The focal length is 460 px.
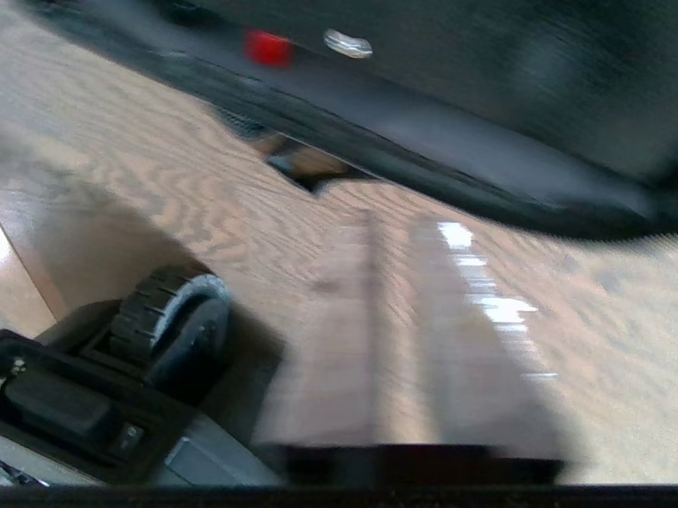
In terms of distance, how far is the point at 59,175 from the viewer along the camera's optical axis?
562 millimetres

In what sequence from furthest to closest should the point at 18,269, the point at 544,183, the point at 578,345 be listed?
1. the point at 18,269
2. the point at 578,345
3. the point at 544,183

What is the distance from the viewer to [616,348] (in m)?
0.385

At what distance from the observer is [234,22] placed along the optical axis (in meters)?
0.189

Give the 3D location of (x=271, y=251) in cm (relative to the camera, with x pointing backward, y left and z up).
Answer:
(-49.2, 7.3, 0.3)

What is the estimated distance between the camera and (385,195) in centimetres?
38.7

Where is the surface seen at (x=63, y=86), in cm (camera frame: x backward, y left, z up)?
(-46.3, 27.8, 17.0)

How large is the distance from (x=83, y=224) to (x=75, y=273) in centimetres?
13.4

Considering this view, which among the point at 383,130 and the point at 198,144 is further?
the point at 198,144

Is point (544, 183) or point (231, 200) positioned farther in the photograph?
point (231, 200)

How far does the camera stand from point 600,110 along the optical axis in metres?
0.154

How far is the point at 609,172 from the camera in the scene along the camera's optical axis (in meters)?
0.162

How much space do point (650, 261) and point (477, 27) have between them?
10.41 inches

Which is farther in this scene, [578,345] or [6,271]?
[6,271]

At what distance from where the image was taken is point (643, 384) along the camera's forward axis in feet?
1.305

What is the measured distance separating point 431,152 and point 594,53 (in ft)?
0.204

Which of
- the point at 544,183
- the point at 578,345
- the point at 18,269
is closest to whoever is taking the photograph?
the point at 544,183

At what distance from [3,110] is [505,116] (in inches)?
22.91

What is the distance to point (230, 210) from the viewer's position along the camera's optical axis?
478 millimetres

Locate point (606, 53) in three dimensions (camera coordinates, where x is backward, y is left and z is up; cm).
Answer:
(-14.3, -8.7, 6.5)

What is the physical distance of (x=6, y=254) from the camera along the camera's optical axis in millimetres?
750

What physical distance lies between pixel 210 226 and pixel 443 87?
38.4 centimetres

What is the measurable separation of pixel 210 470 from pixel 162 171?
0.298 m
